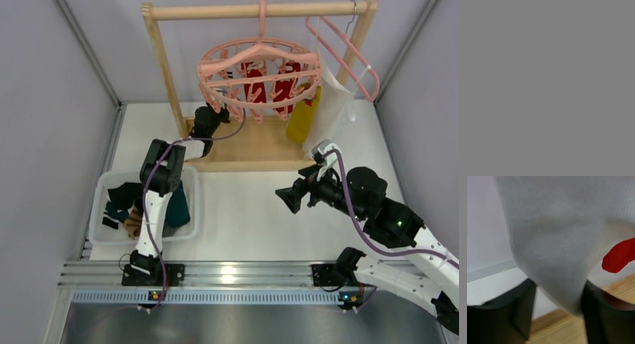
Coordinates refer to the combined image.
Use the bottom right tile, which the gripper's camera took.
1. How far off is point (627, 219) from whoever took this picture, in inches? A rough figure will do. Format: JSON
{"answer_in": 4}
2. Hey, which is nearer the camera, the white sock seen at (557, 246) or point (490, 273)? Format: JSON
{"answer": "white sock seen at (557, 246)"}
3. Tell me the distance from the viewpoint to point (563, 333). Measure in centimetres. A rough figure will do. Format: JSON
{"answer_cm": 20}
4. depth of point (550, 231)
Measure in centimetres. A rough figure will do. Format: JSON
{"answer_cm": 11}
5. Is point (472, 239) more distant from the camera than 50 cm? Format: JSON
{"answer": false}
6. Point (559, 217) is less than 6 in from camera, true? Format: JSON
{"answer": true}
